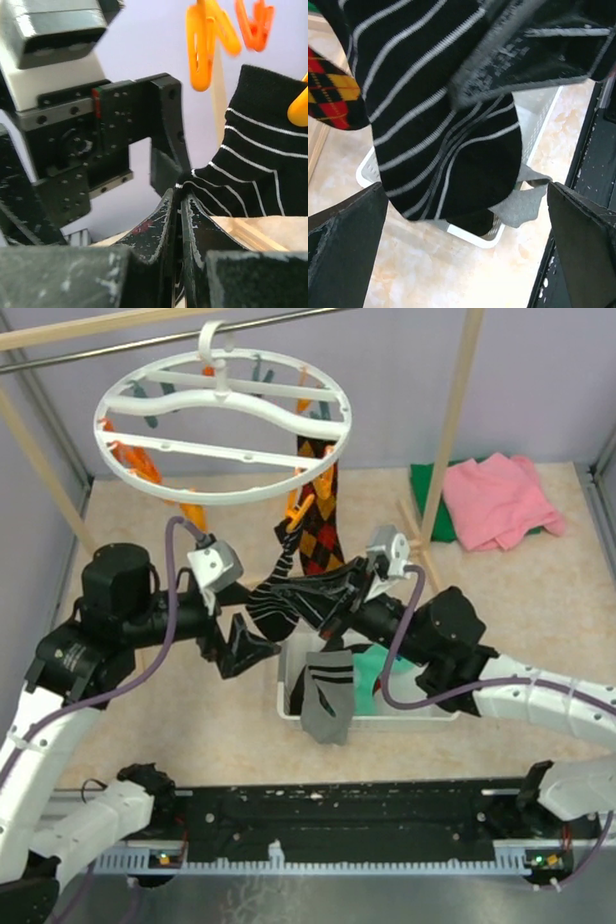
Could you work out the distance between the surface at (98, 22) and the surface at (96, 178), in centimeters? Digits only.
12.0
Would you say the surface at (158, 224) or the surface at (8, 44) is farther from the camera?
surface at (8, 44)
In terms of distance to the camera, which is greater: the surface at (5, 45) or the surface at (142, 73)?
surface at (142, 73)
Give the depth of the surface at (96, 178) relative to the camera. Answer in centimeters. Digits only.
22.6
